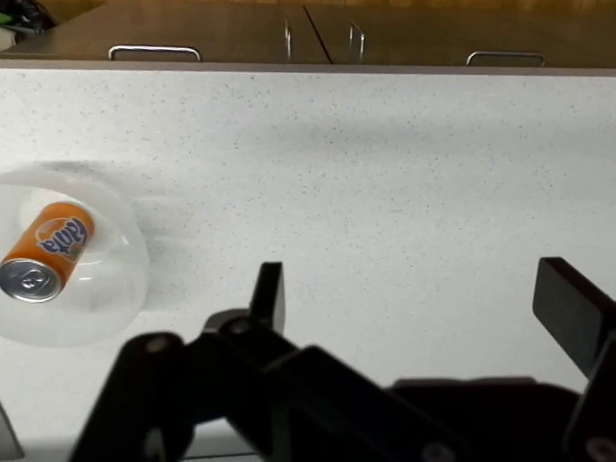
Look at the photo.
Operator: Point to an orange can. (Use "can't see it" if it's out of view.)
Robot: (49, 248)
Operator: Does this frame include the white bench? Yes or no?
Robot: Yes.
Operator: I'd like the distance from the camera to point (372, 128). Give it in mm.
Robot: Around 497mm.
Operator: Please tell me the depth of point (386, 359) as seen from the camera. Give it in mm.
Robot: Around 696mm.
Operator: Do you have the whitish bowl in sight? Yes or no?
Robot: Yes.
